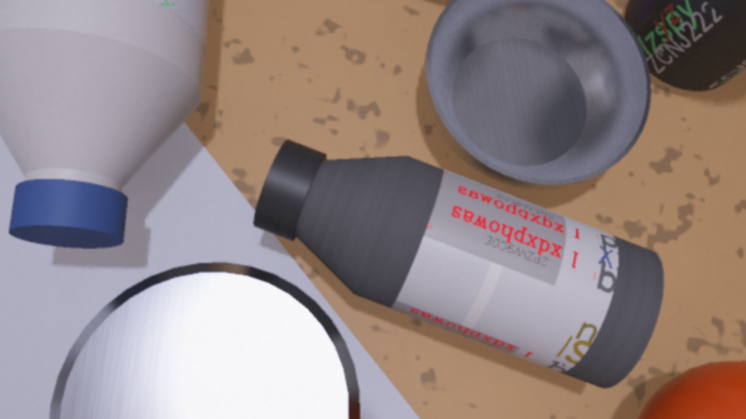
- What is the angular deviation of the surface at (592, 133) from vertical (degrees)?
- 53 degrees
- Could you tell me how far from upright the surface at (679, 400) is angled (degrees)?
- 14 degrees
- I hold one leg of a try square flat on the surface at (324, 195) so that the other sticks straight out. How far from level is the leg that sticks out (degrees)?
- 65 degrees
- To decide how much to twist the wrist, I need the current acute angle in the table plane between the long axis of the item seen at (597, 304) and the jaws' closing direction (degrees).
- 18 degrees
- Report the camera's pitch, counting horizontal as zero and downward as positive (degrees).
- 74 degrees
